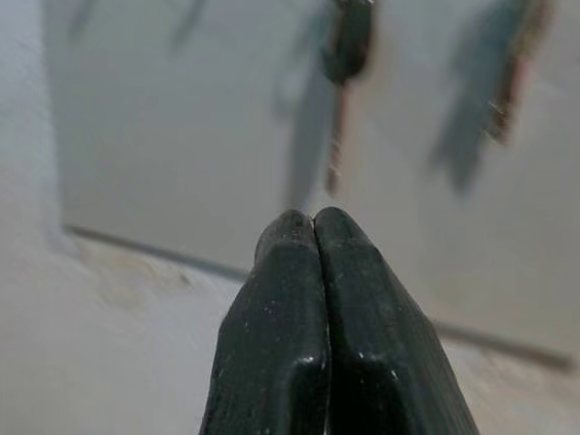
Of the surface at <102, 38> and the car key at <347, 56>, the camera is farther from the surface at <102, 38>.
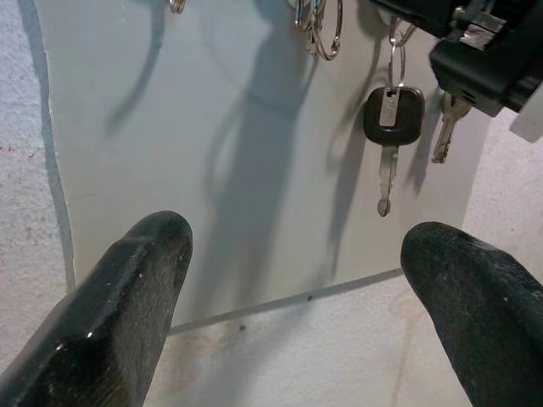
Of the black-headed key at <392, 118> and the surface at <447, 86>, the camera is farther from the black-headed key at <392, 118>.
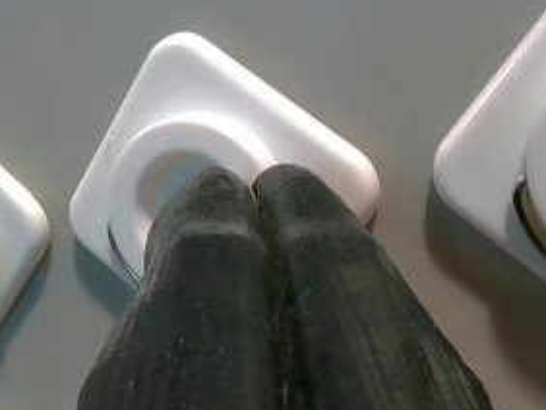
Of the surface at <30, 53> and the surface at <541, 47>, the camera is farther from the surface at <30, 53>.
